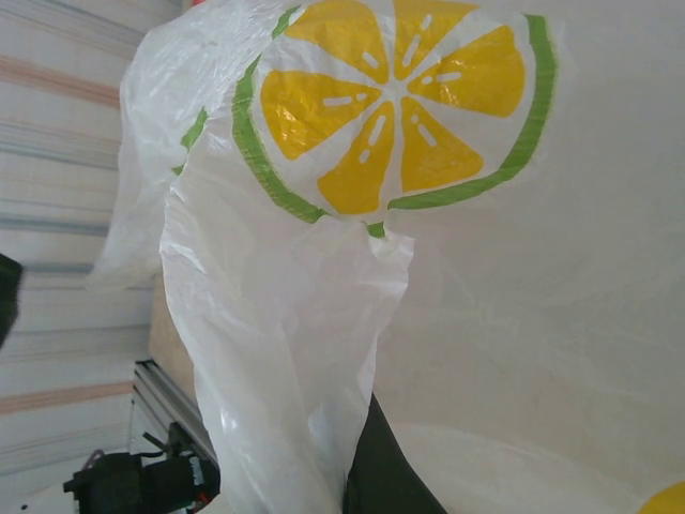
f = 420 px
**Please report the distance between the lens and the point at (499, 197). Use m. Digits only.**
0.254

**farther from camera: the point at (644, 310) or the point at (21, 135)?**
point at (21, 135)

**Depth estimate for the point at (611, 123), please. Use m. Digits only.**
0.215

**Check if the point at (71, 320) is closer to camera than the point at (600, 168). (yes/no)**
No.

